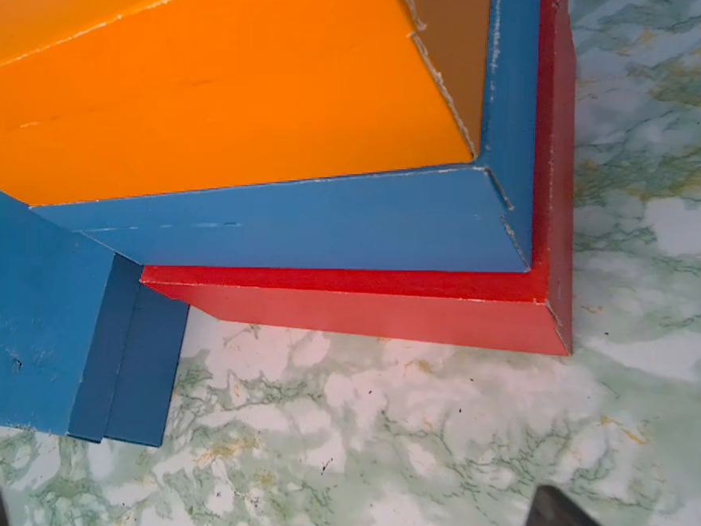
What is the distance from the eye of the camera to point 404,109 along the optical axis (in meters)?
0.196

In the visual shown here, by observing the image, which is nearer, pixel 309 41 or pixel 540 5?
pixel 309 41

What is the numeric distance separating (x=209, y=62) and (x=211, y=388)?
40.1cm

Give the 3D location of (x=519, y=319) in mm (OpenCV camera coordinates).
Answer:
(97, 29, 350)

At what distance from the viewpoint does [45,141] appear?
25.4cm

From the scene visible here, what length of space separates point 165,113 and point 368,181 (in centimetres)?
9.5

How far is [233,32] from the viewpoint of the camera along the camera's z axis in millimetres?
166

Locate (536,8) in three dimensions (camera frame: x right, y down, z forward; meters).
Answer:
(0.118, -0.157, 0.366)

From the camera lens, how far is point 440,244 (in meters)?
0.303

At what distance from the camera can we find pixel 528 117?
1.052ft

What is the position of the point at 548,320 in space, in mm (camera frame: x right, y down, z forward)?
(111, 29, 344)

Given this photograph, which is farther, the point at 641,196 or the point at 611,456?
the point at 641,196

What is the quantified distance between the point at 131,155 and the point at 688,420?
0.364 metres

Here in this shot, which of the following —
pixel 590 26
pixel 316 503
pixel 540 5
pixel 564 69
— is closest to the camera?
pixel 540 5

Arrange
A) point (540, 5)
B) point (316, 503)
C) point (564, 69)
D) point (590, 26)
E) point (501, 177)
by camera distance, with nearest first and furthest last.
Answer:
point (501, 177), point (540, 5), point (564, 69), point (316, 503), point (590, 26)

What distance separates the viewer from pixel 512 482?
0.404 meters

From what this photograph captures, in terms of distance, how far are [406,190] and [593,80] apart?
315 mm

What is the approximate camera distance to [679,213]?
42.6 centimetres

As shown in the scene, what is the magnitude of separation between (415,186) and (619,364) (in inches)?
9.30

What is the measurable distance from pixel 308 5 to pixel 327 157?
0.277 ft

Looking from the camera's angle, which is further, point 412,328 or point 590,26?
point 590,26

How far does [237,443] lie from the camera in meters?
0.496

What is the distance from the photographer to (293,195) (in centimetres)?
27.3
